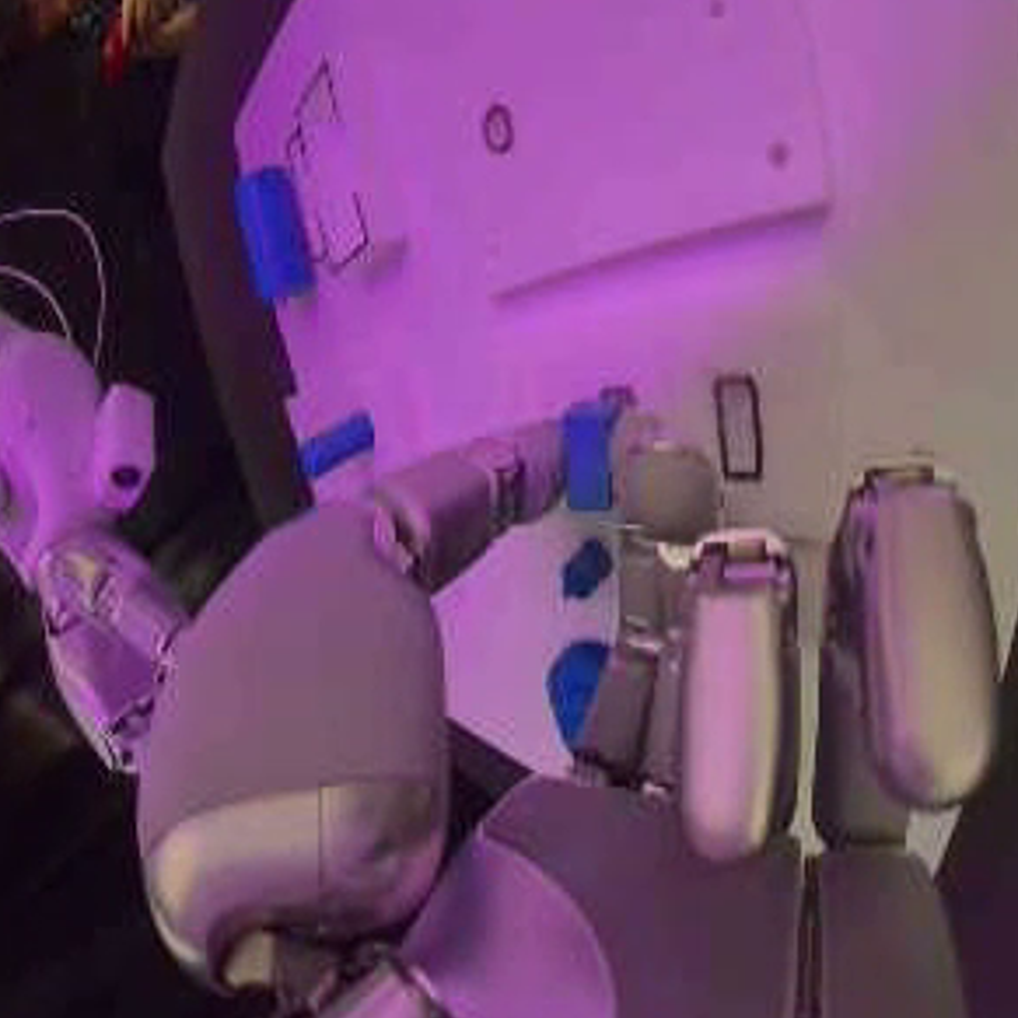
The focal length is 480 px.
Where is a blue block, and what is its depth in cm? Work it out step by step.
Pixel: (264, 201)
Edges: (258, 170), (288, 296)
Apparent span = √((288 - 258)² + (296 - 170)²) = 130 px
Actual span ≈ 6.2 cm
Distance from the camera = focal length · actual span / apparent span = 480 · 6.2 / 130 = 22.9 cm
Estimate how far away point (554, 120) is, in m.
0.12
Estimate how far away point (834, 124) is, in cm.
8.1
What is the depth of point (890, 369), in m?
0.09
